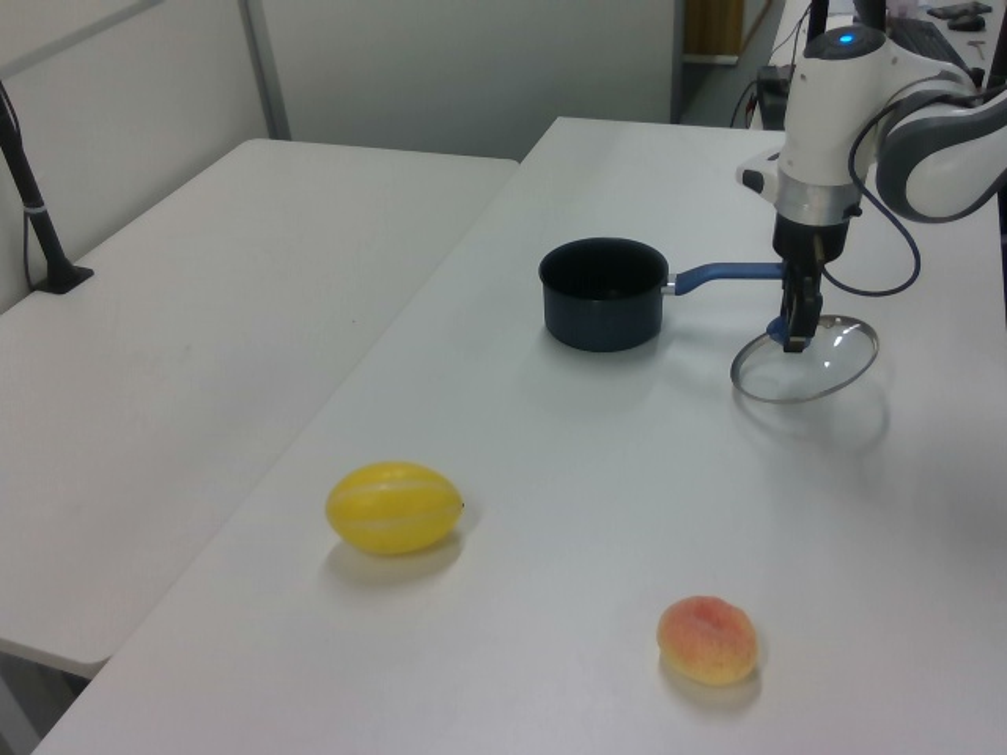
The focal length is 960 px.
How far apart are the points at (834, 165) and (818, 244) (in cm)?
9.5
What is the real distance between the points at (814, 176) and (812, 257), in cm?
9.9
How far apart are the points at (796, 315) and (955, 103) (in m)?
0.266
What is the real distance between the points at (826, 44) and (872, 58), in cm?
4.5
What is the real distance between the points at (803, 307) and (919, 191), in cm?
20.7
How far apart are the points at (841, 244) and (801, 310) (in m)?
0.079
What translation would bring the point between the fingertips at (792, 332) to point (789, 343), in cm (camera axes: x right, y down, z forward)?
-1.4, 1.4, -3.4
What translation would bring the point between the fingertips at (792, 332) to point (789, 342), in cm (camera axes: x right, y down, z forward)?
-1.4, 1.2, -3.5
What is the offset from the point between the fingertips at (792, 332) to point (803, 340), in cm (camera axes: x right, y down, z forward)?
-0.2, 1.1, -4.9
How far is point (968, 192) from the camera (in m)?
0.828
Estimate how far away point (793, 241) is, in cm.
100.5
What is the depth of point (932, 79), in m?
0.881
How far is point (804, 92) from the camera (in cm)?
89.7
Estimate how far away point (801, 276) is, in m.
1.025
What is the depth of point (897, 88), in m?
0.891
